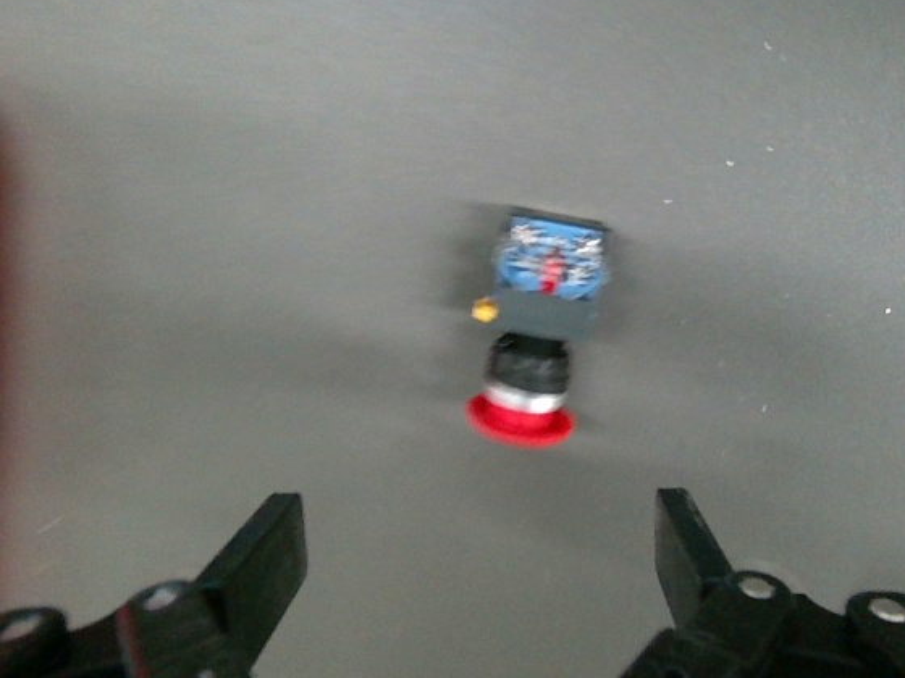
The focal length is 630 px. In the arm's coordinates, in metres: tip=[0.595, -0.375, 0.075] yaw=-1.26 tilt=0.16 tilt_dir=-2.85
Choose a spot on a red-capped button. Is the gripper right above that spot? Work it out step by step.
Red-capped button: pixel (540, 330)
Going straight down, the gripper lands at: (491, 445)
Error right in the image: about 0.017 m
Error up in the image: about 0.040 m
Image right, in the arm's axes = (cos(yaw), sin(yaw)) = (cos(-1.26), sin(-1.26)) = (0.306, -0.952)
Image up, in the arm's axes = (-sin(yaw), cos(yaw)) = (0.952, 0.306)
Move = error right * image right + error up * image up = 0.017 * (0.306, -0.952) + 0.040 * (0.952, 0.306) = (0.043, -0.004) m
New position = tip + move = (0.595, -0.375) + (0.043, -0.004) = (0.638, -0.379) m
Distance to move = sqrt(0.043^2 + (-0.004)^2) = 0.043 m
Lined up (within 0.02 m)? 0.043 >= 0.02, so no
